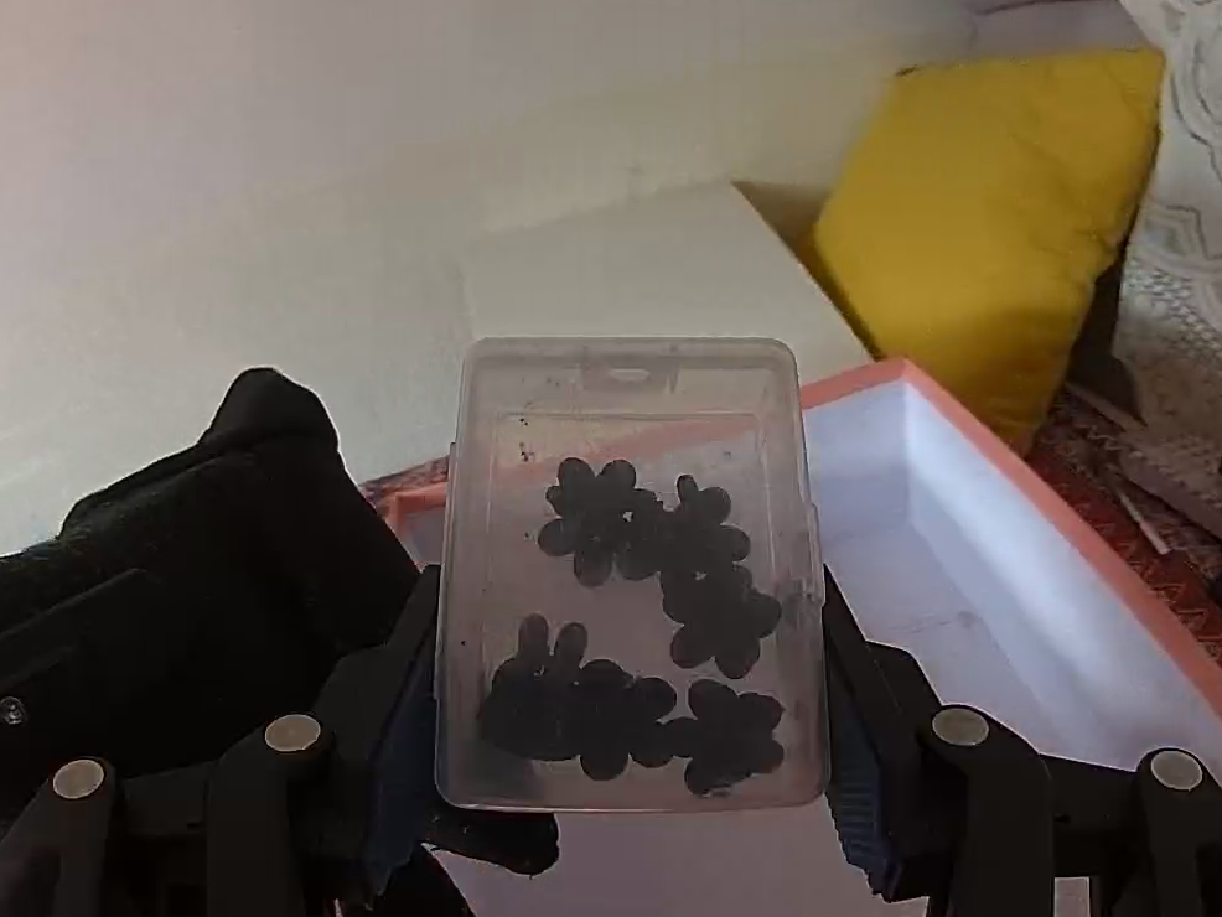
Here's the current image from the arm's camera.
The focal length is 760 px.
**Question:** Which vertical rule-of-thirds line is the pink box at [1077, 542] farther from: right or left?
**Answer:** left

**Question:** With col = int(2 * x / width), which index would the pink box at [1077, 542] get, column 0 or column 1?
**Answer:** column 1

